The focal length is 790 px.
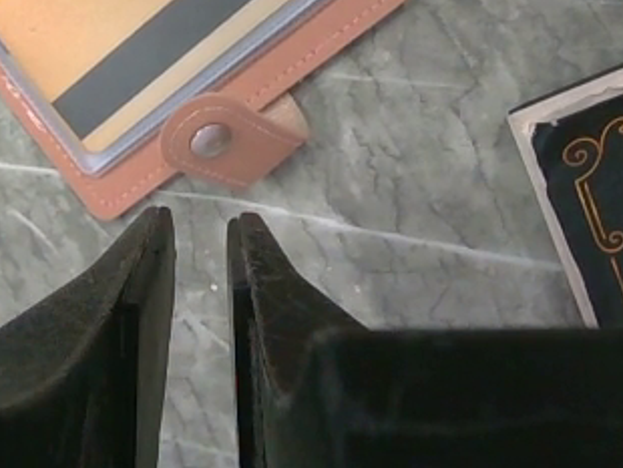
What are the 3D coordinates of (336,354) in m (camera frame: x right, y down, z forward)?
(0.001, 0.005, 0.035)

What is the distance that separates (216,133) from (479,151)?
0.226 feet

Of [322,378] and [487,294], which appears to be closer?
[322,378]

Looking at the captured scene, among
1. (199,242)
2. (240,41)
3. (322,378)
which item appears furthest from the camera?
(199,242)

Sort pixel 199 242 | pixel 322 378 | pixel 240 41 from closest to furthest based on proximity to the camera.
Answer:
pixel 322 378 < pixel 240 41 < pixel 199 242

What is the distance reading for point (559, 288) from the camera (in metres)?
0.22

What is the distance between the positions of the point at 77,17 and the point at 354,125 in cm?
7.8

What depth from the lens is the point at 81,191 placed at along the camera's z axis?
21.2 centimetres

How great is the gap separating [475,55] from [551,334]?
17.6cm

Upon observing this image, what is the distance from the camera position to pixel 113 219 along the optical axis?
22.0 centimetres

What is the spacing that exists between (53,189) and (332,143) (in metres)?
0.08

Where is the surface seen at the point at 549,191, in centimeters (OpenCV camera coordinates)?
(5.6, -1.0, 19.2)

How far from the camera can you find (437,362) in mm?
35

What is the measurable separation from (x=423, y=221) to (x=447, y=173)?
0.01m

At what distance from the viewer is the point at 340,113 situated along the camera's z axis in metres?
0.21

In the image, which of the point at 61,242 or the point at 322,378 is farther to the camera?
the point at 61,242

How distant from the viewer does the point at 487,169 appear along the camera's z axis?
0.21m

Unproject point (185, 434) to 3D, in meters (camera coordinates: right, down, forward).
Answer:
(-0.037, 0.058, 0.238)

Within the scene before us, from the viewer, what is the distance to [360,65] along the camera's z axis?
205 millimetres

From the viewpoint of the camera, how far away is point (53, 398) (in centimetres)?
6.1

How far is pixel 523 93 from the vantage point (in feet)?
0.68

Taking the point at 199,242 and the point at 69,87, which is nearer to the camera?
the point at 69,87

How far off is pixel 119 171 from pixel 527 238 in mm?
110
